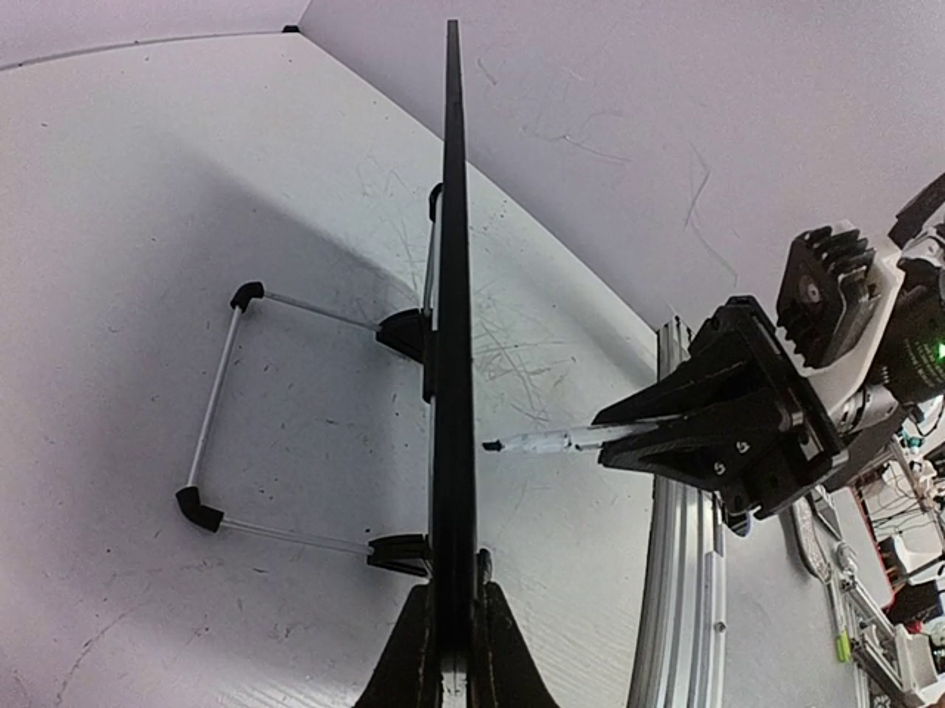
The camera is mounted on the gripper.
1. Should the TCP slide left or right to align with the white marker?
right
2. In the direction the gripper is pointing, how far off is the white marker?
9.6cm
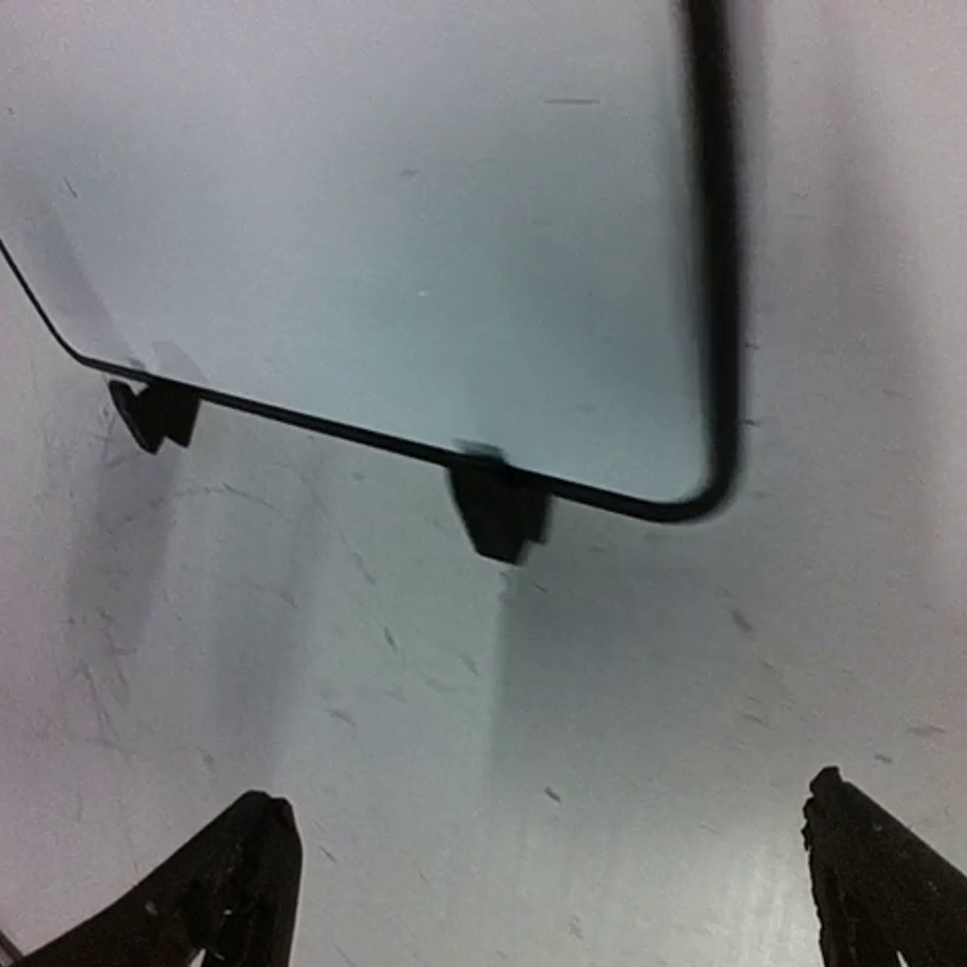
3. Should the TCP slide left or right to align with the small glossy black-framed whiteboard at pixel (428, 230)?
left
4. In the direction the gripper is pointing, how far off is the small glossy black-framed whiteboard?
6.1cm
